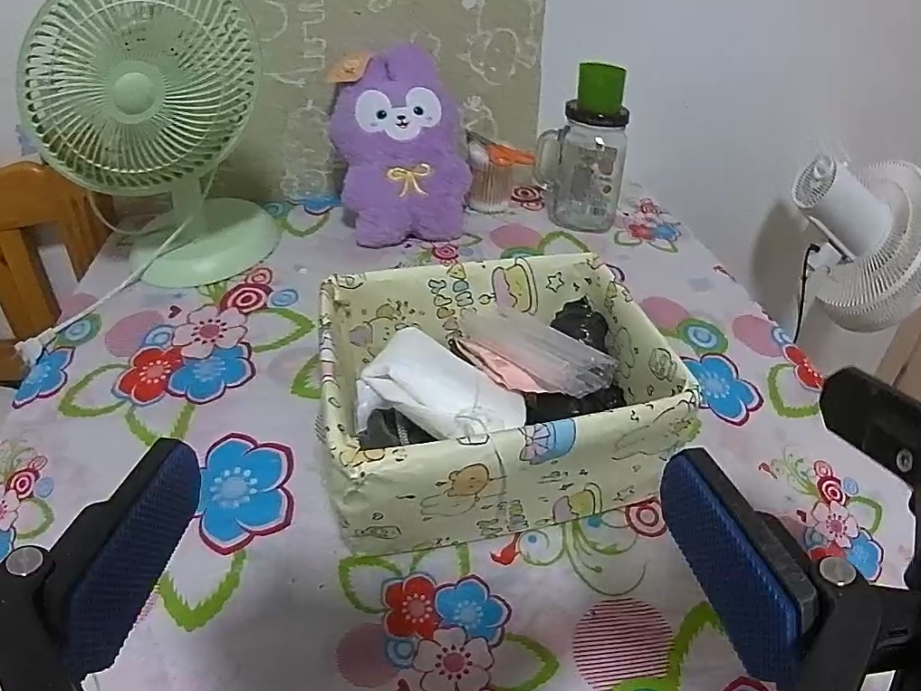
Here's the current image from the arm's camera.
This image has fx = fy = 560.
Operator: If I tell someone standing where the camera is to look left of the purple plush bunny to find the green desk fan, is that correct advice?
Robot: Yes.
Operator: If you faced the camera, which of your ears, left or right, would be nearer to the green desk fan?
Robot: Right.
Operator: If this photo were printed on thin paper and held up to a light, would the purple plush bunny look to the right or left of the green lid when seen from the back?
Robot: Right.
Operator: Switching sharp focus from the green lid to the green desk fan, should the focus distance move nearer or farther?
Robot: Nearer.
Operator: In the OpenGL convention, where the camera looks down the negative z axis, which object has a z value nearer to zero, the green lid or the green desk fan?
Robot: The green desk fan.
